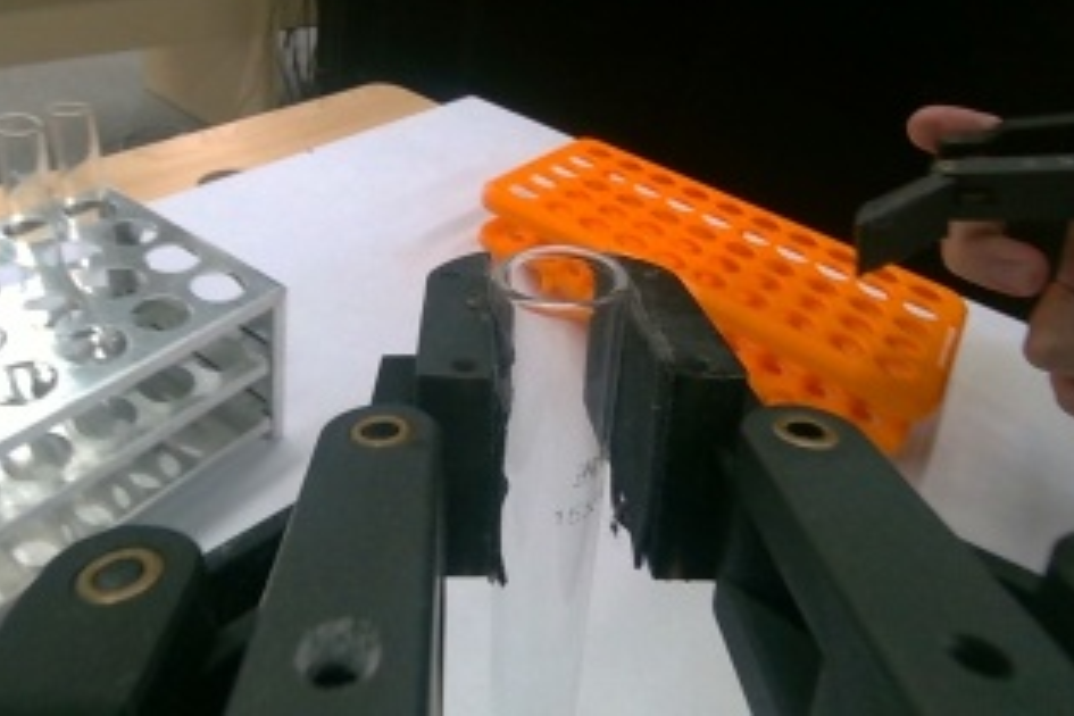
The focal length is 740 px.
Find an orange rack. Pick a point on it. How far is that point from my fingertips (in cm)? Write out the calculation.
Where the fingertips would meet: at (535, 319), depth: about 11.2 cm
Orange rack: at (843, 339), depth: about 34.4 cm
Ahead = object depth - fingertip depth = 34.4 - 11.2 = 23.2 cm
Right of the fingertips: about 16.5 cm
Down from the fingertips: about 1.3 cm
Total distance = sqrt(ahead^2 + right^2 + down^2) = sqrt(23.2^2 + 16.5^2 + 1.3^2) = 28.5 cm
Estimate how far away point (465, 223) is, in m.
0.473
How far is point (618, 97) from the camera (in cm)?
125.7
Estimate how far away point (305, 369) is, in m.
0.339
